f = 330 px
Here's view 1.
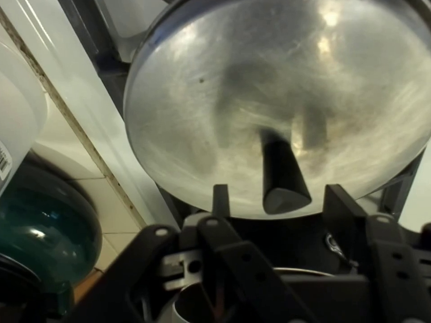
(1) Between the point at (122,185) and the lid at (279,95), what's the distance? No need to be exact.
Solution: Approximately 28 centimeters.
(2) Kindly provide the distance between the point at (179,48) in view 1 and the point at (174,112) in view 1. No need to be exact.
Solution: Approximately 3 centimeters.
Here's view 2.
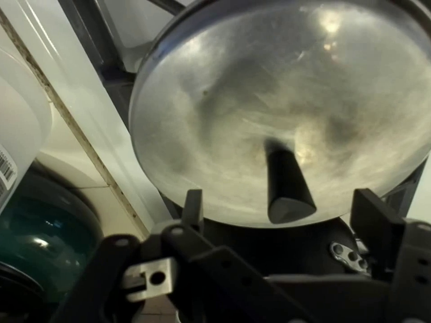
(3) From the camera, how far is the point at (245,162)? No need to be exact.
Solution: Approximately 17 centimeters.
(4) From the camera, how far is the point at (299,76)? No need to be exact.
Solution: Approximately 13 centimeters.
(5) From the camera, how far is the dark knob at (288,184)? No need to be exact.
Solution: Approximately 14 centimeters.
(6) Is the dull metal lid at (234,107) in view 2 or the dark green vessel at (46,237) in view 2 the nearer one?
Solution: The dull metal lid.
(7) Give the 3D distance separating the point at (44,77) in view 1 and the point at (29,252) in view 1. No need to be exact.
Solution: Approximately 17 centimeters.
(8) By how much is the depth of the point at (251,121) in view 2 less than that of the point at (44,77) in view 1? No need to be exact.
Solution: 13 centimeters.
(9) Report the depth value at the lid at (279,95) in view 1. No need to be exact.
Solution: Approximately 14 centimeters.
